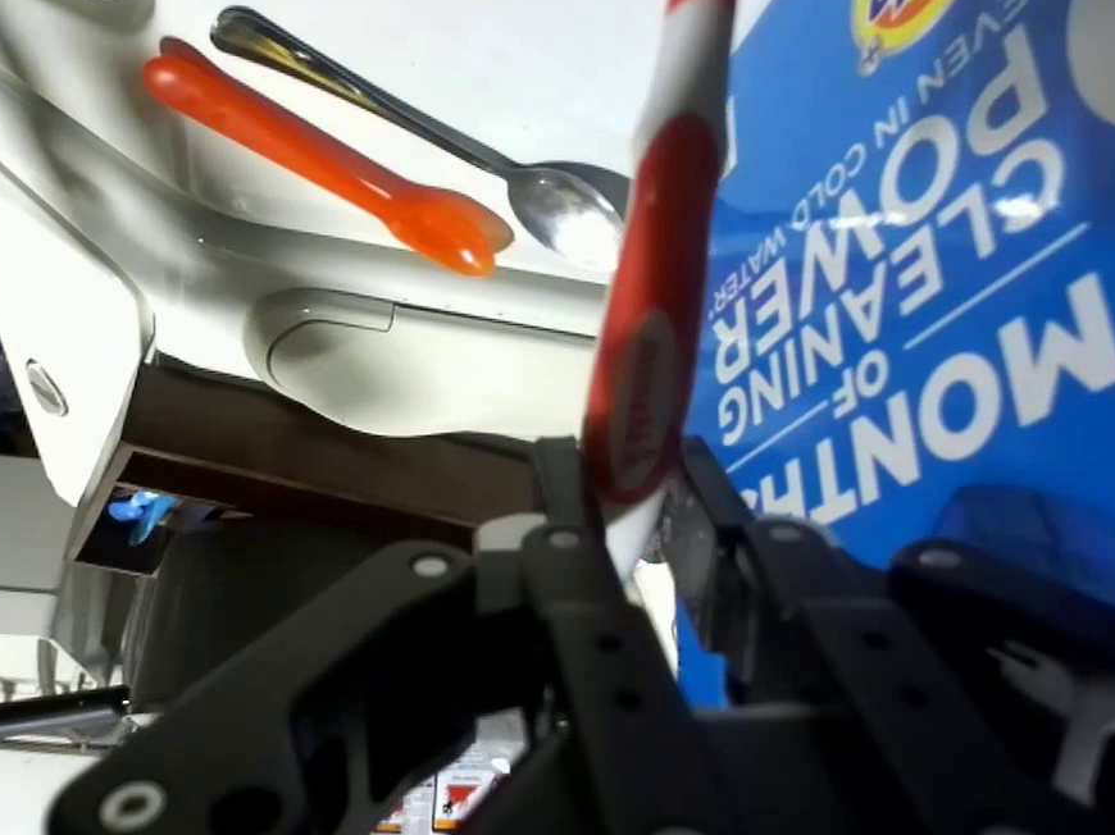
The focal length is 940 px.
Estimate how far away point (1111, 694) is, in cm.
10.1
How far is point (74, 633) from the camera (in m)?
1.573
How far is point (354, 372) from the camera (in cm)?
49.9
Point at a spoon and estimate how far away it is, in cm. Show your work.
Pixel: (656, 283)
Opposite edges: (626, 236), (707, 250)
Apparent span = √((707 - 626)² + (250 - 236)²) = 82 px
Actual span ≈ 1.2 cm
Depth = focal length · actual span / apparent span = 940 · 1.2 / 82 = 13.8 cm
